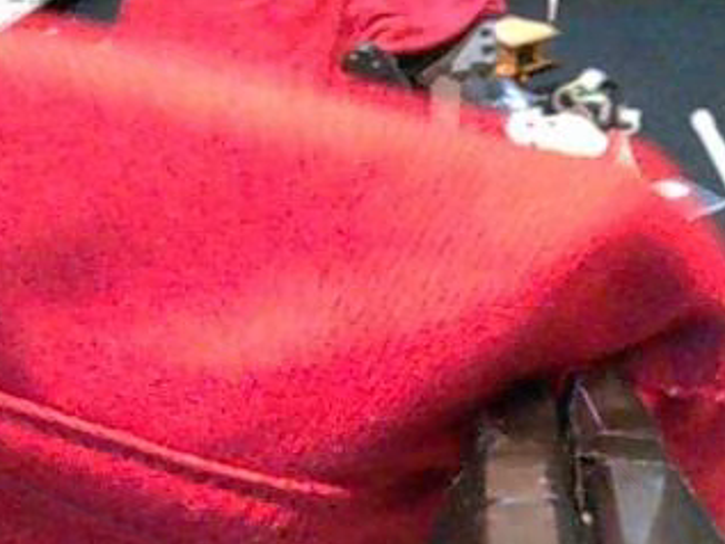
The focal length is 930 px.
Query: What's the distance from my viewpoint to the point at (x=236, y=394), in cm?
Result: Close to 8.6 centimetres.
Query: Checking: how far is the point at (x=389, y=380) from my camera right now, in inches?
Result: Depth: 3.3 inches.
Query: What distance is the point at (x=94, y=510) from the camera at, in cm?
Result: The depth is 8.8 centimetres.
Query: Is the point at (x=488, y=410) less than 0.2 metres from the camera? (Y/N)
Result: Y
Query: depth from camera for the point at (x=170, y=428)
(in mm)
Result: Roughly 87 millimetres from the viewpoint.
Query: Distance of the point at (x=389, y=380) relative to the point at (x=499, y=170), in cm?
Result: That's roughly 2.2 centimetres.
